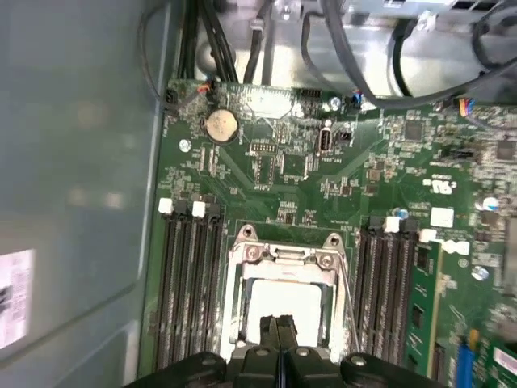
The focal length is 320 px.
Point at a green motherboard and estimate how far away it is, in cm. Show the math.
Pixel: (415, 186)
Opposite edges: (152, 228), (506, 240)
Apparent size = √((506 - 152)² + (240 - 228)²) = 354 px
Physical size ≈ 22.6 cm
Distance from the camera = focal length × physical size / apparent size = 320 × 22.6 / 354 = 20.4 cm
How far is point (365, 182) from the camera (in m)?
0.205
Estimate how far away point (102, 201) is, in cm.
15.1
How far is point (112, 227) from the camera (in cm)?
16.2
